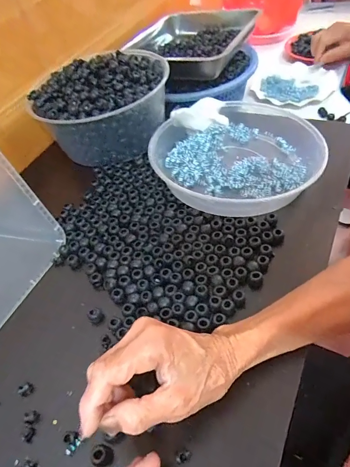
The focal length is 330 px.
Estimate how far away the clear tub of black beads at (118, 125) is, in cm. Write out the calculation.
Edges: (44, 129), (169, 66)
Actual span ≈ 22.7 cm
Apparent span = sqrt((169 - 44)^2 + (129 - 66)^2) = 140 px
Distance from the camera = focal length * actual span / apparent span = 330 * 22.7 / 140 = 53.5 cm
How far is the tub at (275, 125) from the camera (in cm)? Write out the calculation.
Edges: (147, 151), (326, 165)
Actual span ≈ 25.9 cm
Apparent span = sqrt((326 - 147)^2 + (165 - 151)^2) = 180 px
Distance from the camera = focal length * actual span / apparent span = 330 * 25.9 / 180 = 47.5 cm
